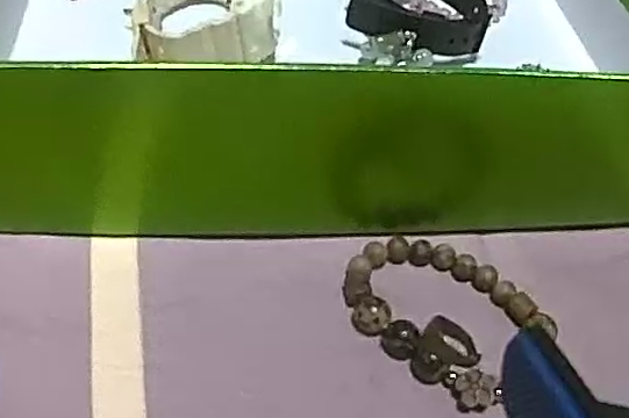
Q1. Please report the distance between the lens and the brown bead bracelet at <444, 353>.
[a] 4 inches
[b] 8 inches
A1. b

